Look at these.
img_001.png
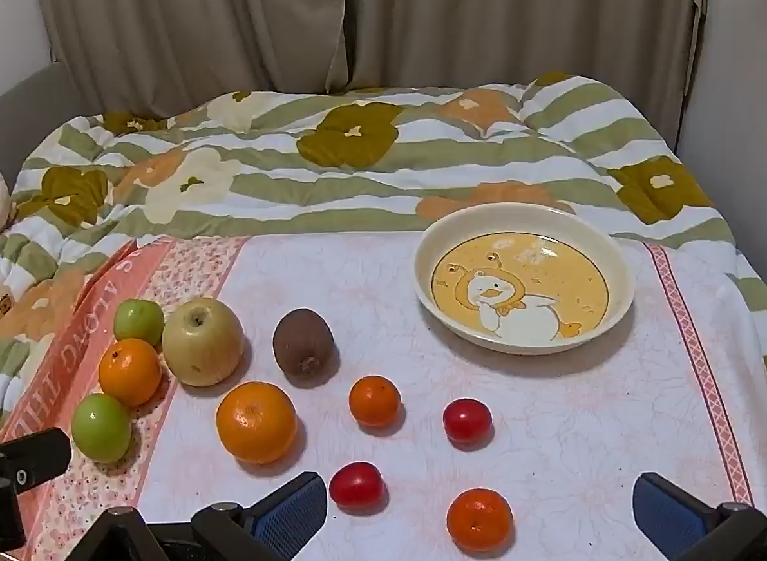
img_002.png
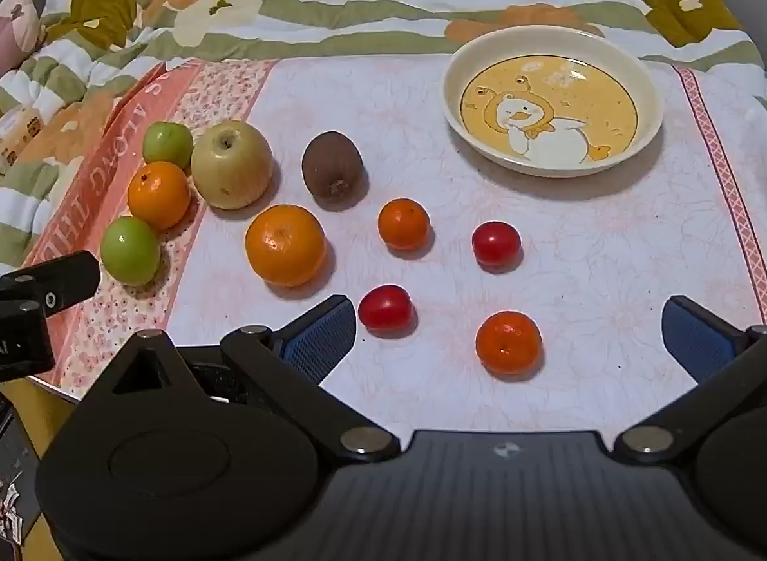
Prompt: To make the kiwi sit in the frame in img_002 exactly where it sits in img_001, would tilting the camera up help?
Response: Yes

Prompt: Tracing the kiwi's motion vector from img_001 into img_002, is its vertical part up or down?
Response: Up

